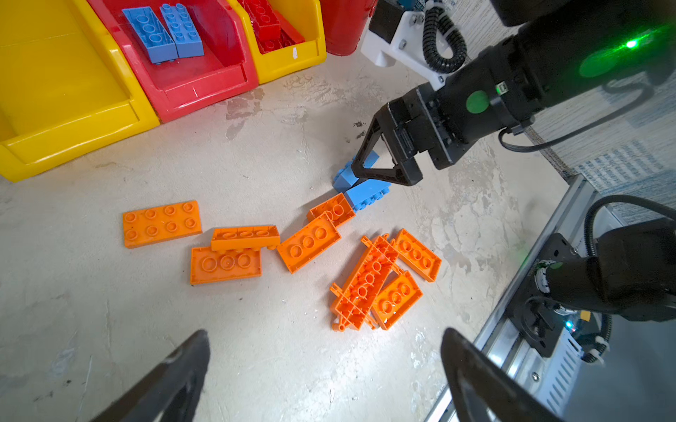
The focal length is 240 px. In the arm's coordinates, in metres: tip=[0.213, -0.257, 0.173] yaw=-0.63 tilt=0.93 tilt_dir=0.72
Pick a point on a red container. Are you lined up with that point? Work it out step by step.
Red container: pixel (184, 85)
Where the gripper would land if lowered vertically: (276, 329)
Error right in the image: about -0.119 m
Error up in the image: about 0.220 m
Image right, in the arm's axes = (cos(yaw), sin(yaw)) = (cos(-0.63), sin(-0.63)) = (0.808, -0.589)
Image up, in the arm's axes = (-sin(yaw), cos(yaw)) = (0.589, 0.808)
Move = error right * image right + error up * image up = -0.119 * (0.808, -0.589) + 0.220 * (0.589, 0.808) = (0.033, 0.248) m
Target = tip + move = (0.213, -0.257) + (0.033, 0.248) = (0.246, -0.009) m
Distance to move = sqrt(0.033^2 + 0.248^2) = 0.250 m
Lined up (within 0.02 m)? 0.250 >= 0.02, so no
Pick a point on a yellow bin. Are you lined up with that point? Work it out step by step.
Yellow bin: pixel (74, 101)
Where the gripper would land if lowered vertically: (276, 329)
Error right in the image: about -0.232 m
Error up in the image: about 0.207 m
Image right, in the arm's axes = (cos(yaw), sin(yaw)) = (cos(-0.63), sin(-0.63)) = (0.808, -0.589)
Image up, in the arm's axes = (-sin(yaw), cos(yaw)) = (0.589, 0.808)
Move = error right * image right + error up * image up = -0.232 * (0.808, -0.589) + 0.207 * (0.589, 0.808) = (-0.066, 0.304) m
Target = tip + move = (0.213, -0.257) + (-0.066, 0.304) = (0.147, 0.047) m
Distance to move = sqrt((-0.066)^2 + 0.304^2) = 0.311 m
Lined up (within 0.02 m)? 0.311 >= 0.02, so no
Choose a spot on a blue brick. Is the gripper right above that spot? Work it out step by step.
Blue brick: pixel (158, 44)
Where the gripper would land if lowered vertically: (276, 329)
Error right in the image: about -0.168 m
Error up in the image: about 0.291 m
Image right, in the arm's axes = (cos(yaw), sin(yaw)) = (cos(-0.63), sin(-0.63)) = (0.808, -0.589)
Image up, in the arm's axes = (-sin(yaw), cos(yaw)) = (0.589, 0.808)
Move = error right * image right + error up * image up = -0.168 * (0.808, -0.589) + 0.291 * (0.589, 0.808) = (0.036, 0.334) m
Target = tip + move = (0.213, -0.257) + (0.036, 0.334) = (0.249, 0.077) m
Distance to move = sqrt(0.036^2 + 0.334^2) = 0.336 m
Lined up (within 0.02 m)? 0.336 >= 0.02, so no
